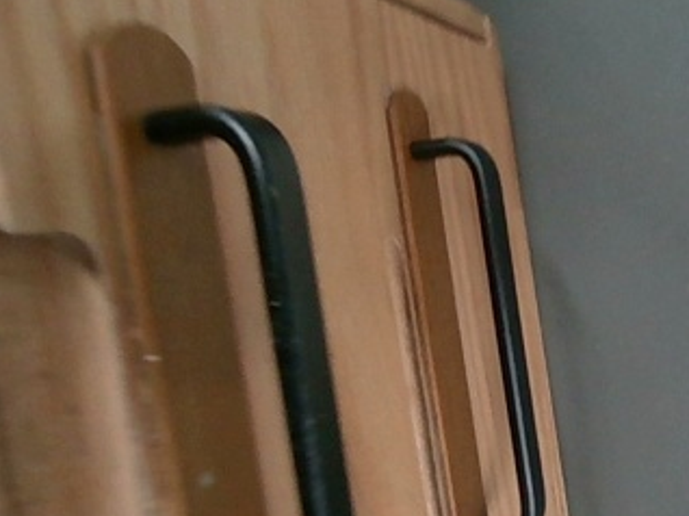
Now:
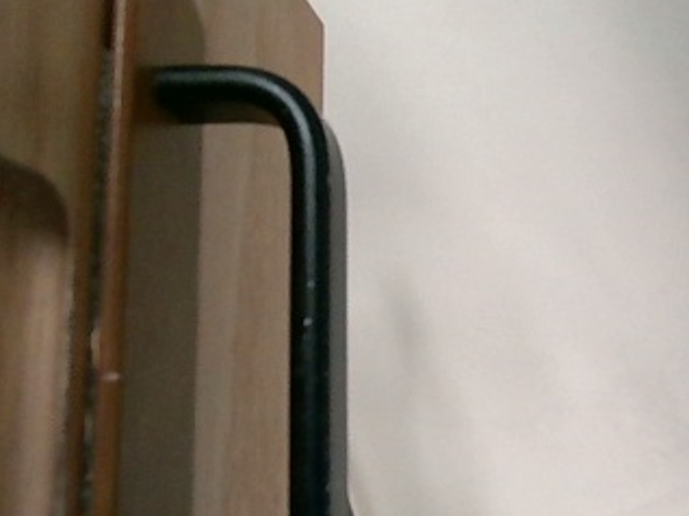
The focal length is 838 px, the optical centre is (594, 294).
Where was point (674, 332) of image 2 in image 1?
out of view
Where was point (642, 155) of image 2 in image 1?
out of view
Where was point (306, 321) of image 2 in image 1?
moved
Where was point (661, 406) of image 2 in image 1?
out of view
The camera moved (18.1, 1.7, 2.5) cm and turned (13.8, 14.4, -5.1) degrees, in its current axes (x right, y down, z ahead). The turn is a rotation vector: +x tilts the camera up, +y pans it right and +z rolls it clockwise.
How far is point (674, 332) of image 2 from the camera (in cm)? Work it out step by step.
Same point in image 1: out of view, so can't triangulate
Depth ≈ 40.5 cm
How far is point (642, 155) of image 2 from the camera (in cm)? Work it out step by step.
Same point in image 1: out of view, so can't triangulate
Depth ≈ 41.7 cm
